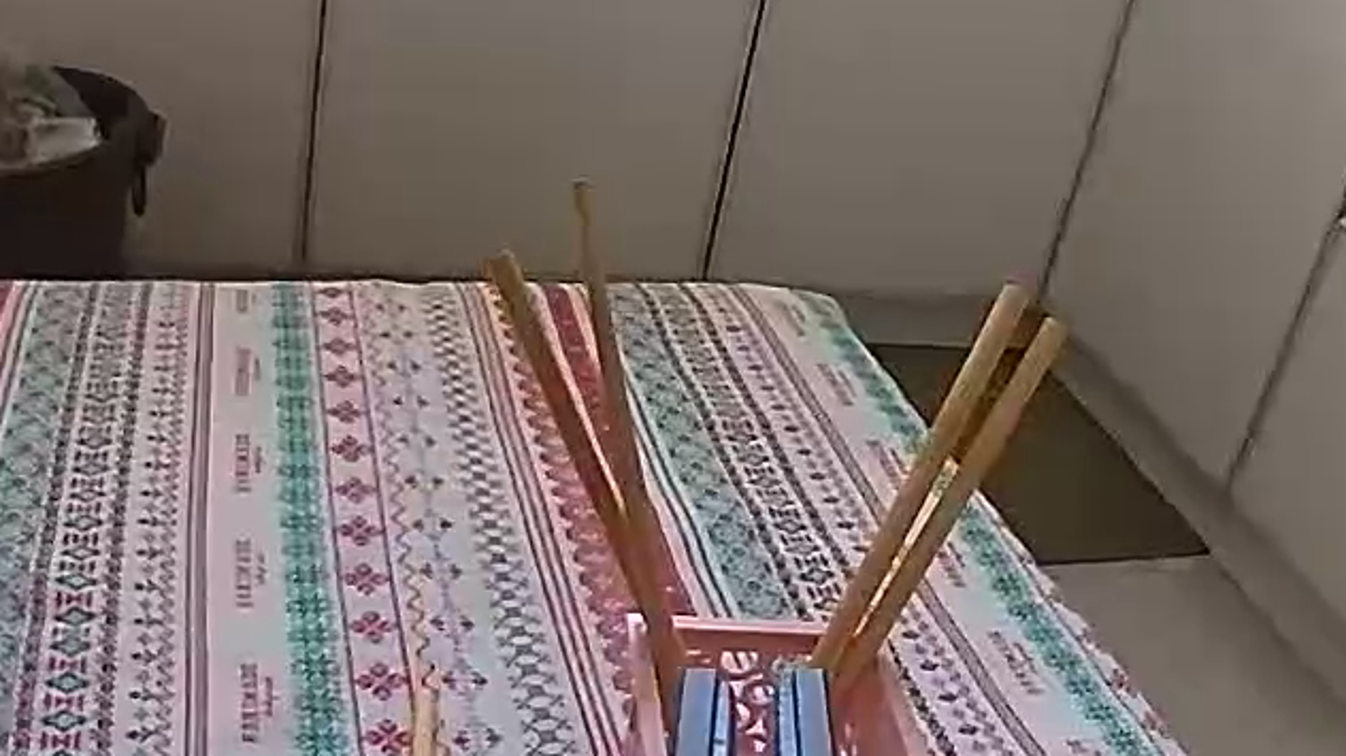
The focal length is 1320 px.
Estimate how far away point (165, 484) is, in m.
0.506
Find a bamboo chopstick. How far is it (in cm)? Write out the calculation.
Pixel: (1016, 397)
Edges: (846, 674), (1061, 323)
Apparent size = √((1061 - 846)² + (674 - 323)²) = 412 px
Real size ≈ 12.0 cm
Distance from the camera = focal length · real size / apparent size = 1320 · 12.0 / 412 = 38.4 cm
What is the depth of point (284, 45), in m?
1.055
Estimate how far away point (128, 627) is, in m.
0.435
